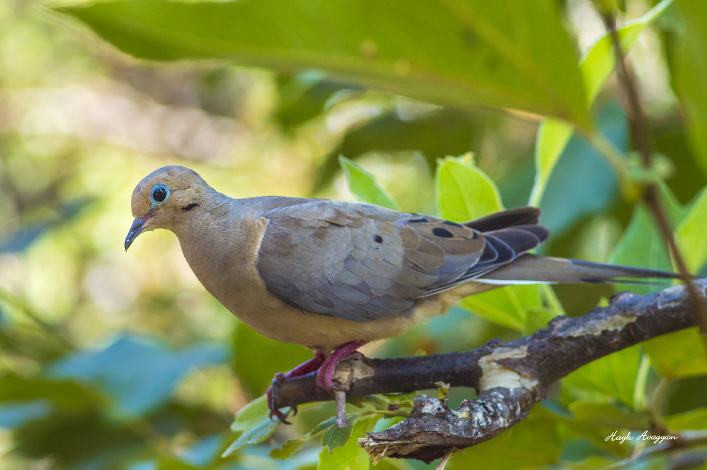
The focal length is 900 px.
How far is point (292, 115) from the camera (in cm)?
76.8
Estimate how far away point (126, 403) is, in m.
0.649
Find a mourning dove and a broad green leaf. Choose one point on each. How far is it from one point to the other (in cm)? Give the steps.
Mourning dove: pixel (346, 264), depth ≈ 49.4 cm
Broad green leaf: pixel (139, 375), depth ≈ 67.4 cm
Difference across the image ≈ 18.0 cm
Depth difference = 67.4 - 49.4 = 18.0 cm
Total distance = √(difference across the image² + depth difference²) = √(18.0² + 18.0²) = 25.5 cm
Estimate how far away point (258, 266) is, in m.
0.474
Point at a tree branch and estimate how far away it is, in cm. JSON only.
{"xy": [495, 374], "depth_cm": 41.9}
